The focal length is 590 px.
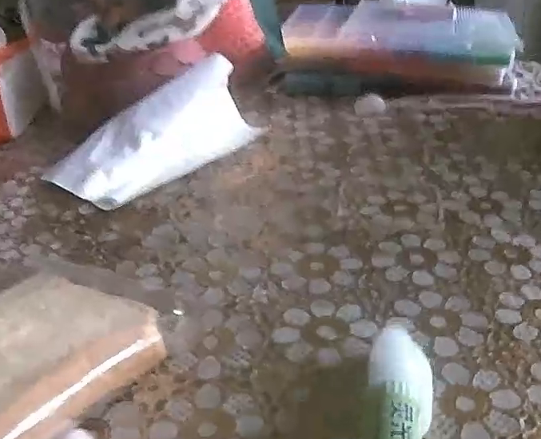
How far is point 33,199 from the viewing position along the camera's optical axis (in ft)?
1.250

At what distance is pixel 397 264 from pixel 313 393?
8.9 centimetres

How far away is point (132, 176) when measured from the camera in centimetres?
37.0

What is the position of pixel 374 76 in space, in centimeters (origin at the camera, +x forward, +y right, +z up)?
(45.9, 7.7, 11.5)

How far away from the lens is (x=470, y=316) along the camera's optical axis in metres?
0.247

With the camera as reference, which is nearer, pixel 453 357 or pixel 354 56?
pixel 453 357

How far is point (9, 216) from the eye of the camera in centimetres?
36.7

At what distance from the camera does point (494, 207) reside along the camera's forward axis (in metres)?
0.320

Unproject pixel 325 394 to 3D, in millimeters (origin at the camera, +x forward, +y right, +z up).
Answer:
(220, 20, -67)

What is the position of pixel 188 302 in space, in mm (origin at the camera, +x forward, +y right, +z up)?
(274, -38, -37)

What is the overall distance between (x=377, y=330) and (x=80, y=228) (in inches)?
7.45

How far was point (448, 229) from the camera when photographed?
305 mm

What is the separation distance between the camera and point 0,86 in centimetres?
44.6

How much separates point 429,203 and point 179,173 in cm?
15.1

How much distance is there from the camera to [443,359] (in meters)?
0.228

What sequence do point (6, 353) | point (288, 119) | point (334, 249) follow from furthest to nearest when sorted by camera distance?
point (288, 119)
point (334, 249)
point (6, 353)

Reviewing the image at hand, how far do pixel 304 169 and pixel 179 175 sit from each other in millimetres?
76

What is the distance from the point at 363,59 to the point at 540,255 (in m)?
0.233

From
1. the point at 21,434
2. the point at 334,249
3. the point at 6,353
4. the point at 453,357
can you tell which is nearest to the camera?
the point at 21,434

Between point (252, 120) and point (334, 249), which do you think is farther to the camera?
point (252, 120)

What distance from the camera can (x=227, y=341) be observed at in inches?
9.84

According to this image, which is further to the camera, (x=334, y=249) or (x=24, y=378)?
(x=334, y=249)

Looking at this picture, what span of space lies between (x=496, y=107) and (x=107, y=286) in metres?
0.315
